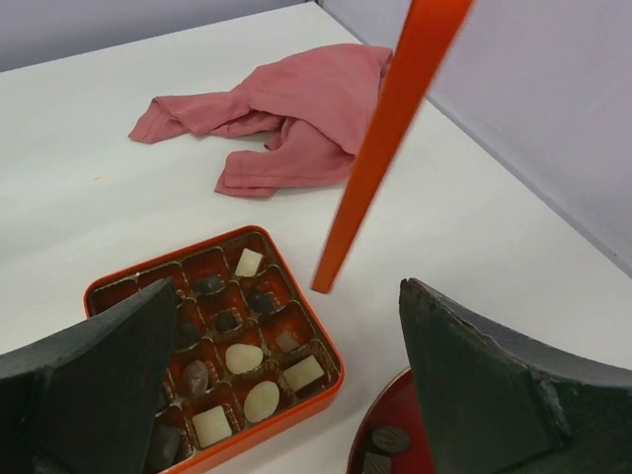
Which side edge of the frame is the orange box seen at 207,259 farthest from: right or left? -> Right
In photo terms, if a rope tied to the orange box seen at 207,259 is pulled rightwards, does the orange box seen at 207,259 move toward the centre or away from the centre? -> Toward the centre
